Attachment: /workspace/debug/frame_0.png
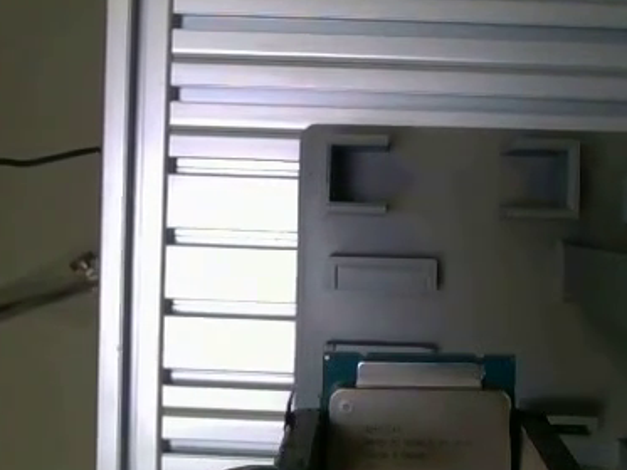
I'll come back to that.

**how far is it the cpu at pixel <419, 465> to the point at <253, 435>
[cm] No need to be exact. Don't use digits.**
twenty-four centimetres

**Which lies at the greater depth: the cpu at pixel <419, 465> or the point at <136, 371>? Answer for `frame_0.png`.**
the point at <136, 371>

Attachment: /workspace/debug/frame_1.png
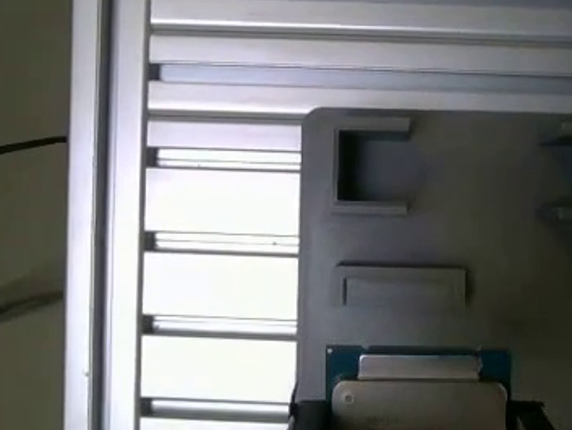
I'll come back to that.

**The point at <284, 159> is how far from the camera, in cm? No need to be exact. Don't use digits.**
thirty centimetres

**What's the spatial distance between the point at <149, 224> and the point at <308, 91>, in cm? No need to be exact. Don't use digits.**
ten centimetres

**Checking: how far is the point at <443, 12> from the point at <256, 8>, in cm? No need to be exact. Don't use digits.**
nine centimetres

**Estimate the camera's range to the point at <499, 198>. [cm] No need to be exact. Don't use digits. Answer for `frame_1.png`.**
twenty-eight centimetres

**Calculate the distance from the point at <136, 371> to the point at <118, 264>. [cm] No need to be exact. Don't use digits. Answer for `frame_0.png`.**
six centimetres

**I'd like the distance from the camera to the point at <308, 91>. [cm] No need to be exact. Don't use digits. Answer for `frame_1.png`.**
thirty centimetres

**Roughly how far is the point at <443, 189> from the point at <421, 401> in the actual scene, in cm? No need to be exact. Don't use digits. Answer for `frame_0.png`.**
twenty-one centimetres

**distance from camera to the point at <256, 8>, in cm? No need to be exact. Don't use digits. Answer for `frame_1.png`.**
thirty centimetres

